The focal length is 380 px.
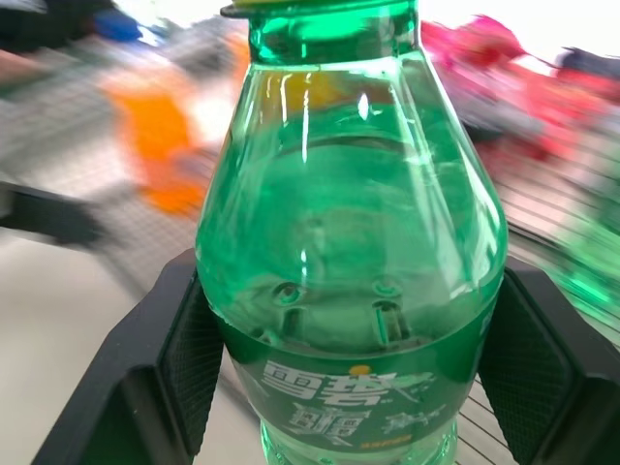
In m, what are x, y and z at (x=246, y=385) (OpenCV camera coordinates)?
(-0.012, 0.030, 0.074)

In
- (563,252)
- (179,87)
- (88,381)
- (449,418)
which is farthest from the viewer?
(179,87)

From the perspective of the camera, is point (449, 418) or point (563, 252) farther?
point (563, 252)

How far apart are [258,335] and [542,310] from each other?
1.90 inches

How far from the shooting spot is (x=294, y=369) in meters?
0.061

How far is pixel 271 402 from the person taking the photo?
2.75 inches

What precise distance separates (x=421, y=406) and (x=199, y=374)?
1.59 inches

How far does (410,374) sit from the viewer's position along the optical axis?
2.39 inches

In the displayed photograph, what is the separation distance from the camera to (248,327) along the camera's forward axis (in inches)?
2.45

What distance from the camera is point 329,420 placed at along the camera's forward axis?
6.7cm

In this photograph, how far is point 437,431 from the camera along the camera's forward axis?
0.253ft

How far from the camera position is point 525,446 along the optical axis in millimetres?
67

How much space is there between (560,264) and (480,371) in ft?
0.776

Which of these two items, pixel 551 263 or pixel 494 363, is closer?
pixel 494 363

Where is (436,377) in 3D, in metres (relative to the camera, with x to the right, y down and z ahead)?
(0.022, 0.024, 0.063)

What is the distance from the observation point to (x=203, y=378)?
0.072 metres

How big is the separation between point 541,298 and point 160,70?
300 millimetres
